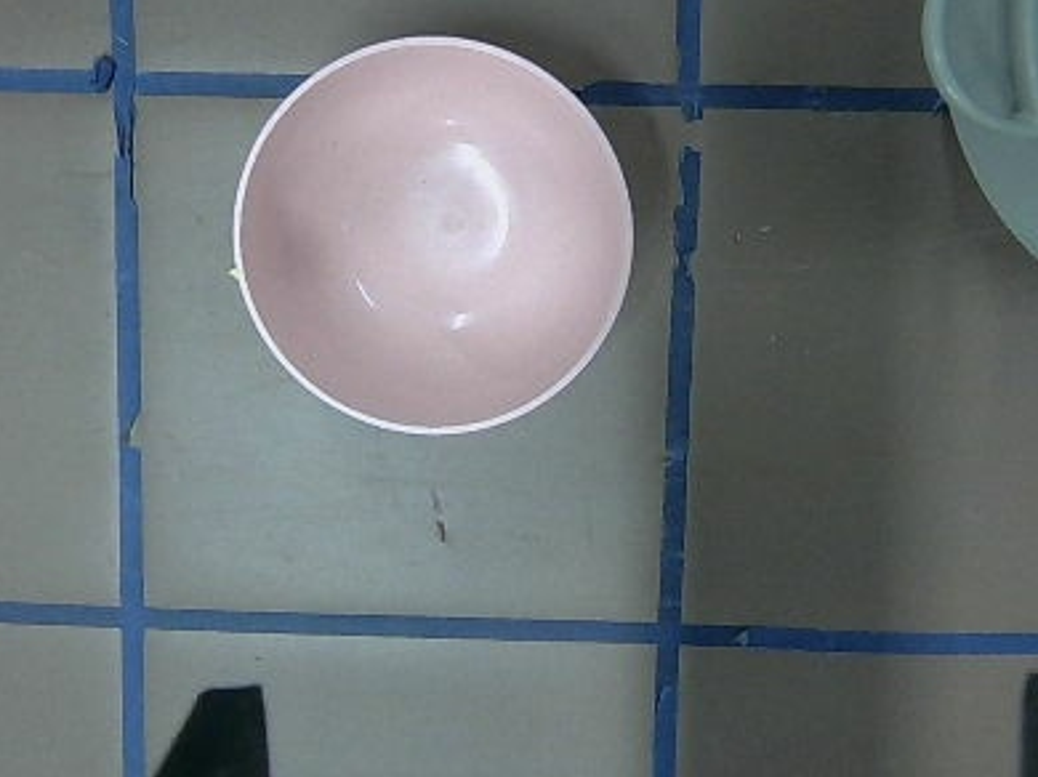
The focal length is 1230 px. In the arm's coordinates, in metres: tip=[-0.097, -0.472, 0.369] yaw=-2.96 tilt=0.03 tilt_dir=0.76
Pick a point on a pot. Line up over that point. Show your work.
Pot: pixel (1007, 139)
Where the gripper would land: (591, 323)
Offset right in the image ≈ 0.146 m
Offset up in the image ≈ 0.069 m
Image right, in the arm's axes = (cos(yaw), sin(yaw)) = (cos(-2.96), sin(-2.96)) = (-0.984, -0.181)
Image up, in the arm's axes = (-sin(yaw), cos(yaw)) = (0.181, -0.984)
Move = offset right · image right + offset up · image up = 0.146 · (-0.984, -0.181) + 0.069 · (0.181, -0.984) = (-0.131, -0.094) m
New position = tip + move = (-0.097, -0.472) + (-0.131, -0.094) = (-0.228, -0.566) m
Length of the move = √((-0.131)² + (-0.094)²) = 0.161 m
Already lined up (within 0.02 m)? 0.161 ≥ 0.02, so no
